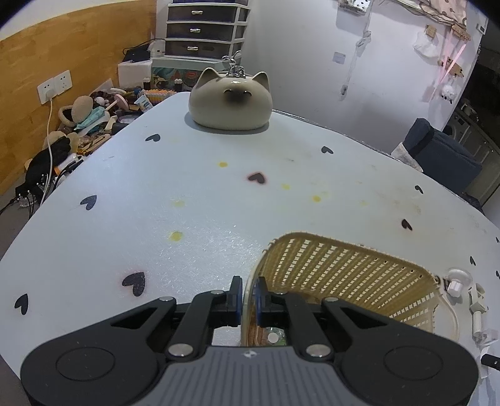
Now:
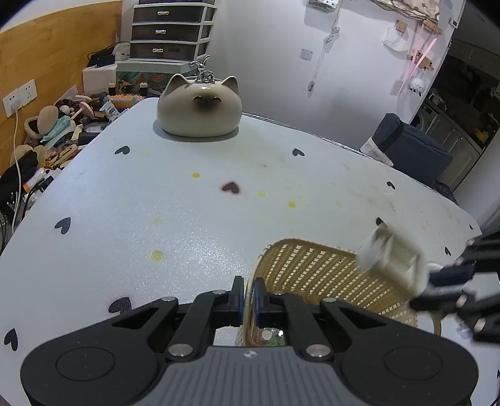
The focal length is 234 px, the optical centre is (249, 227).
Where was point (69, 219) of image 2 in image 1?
[95, 196]
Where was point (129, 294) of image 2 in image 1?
[144, 269]
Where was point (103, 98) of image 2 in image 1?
[138, 92]
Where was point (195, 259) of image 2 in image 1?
[213, 242]
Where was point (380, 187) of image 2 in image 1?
[407, 190]
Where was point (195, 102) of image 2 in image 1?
[225, 95]
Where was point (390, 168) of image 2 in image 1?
[419, 173]
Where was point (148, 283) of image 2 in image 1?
[164, 261]
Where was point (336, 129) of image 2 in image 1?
[368, 134]
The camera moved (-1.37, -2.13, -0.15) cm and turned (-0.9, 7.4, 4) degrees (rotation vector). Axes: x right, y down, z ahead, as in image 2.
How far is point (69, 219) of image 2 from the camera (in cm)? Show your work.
Match in image 1: (95, 196)
Lens distortion: too large to triangulate
Depth by eye ≈ 27.0 cm
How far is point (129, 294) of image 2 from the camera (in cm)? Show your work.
Match in image 1: (144, 269)
Lens distortion: too large to triangulate
Depth by eye ≈ 23.7 cm
